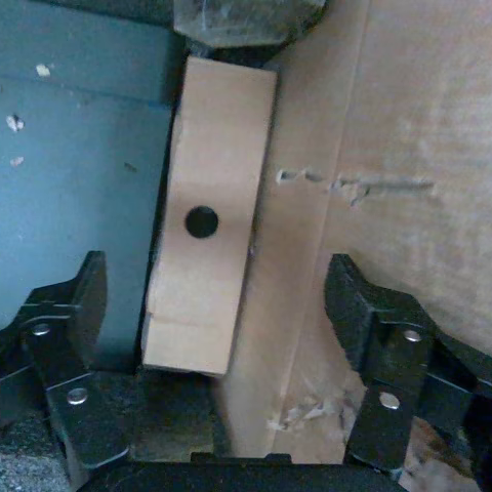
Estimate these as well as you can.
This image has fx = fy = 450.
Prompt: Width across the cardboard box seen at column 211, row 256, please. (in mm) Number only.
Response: 49

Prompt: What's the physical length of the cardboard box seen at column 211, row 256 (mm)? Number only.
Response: 171

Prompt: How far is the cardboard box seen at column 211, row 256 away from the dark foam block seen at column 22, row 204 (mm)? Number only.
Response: 125

